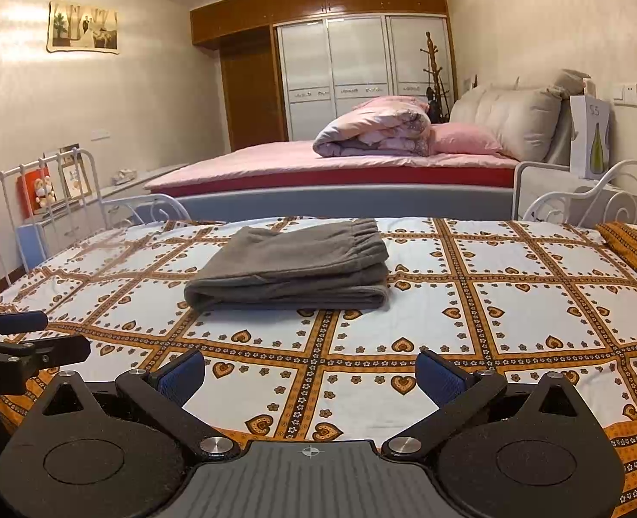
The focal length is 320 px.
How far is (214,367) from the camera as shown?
34.2 centimetres

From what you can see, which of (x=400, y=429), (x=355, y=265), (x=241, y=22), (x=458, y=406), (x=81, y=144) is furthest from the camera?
(x=241, y=22)

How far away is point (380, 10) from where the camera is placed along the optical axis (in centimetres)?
301.4

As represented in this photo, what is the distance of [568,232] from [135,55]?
3.883m

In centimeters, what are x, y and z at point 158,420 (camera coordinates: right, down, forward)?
(-3.7, 3.7, 6.0)

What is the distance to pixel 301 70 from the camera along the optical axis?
3607mm

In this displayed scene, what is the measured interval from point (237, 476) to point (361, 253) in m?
0.417

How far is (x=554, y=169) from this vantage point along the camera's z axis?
103.5 cm

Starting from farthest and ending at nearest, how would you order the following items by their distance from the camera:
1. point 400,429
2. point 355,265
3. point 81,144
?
1. point 81,144
2. point 355,265
3. point 400,429

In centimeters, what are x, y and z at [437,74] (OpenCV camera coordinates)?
(139.6, -217.1, 312.2)

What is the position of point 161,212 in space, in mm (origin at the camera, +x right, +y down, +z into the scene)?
(-527, -162, 987)

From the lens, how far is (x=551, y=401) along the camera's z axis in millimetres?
66

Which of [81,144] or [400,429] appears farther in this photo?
[81,144]

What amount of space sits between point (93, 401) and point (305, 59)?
4.332m

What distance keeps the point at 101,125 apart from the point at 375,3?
3370 millimetres

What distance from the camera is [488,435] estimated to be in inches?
2.11

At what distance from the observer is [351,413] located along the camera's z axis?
0.272m

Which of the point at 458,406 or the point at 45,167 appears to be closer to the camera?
the point at 458,406

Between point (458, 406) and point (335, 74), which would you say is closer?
point (458, 406)

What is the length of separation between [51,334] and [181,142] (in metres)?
3.725

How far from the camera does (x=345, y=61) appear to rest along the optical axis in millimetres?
3440

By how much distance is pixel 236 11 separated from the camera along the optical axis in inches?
129.04

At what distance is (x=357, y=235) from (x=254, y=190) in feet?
3.311
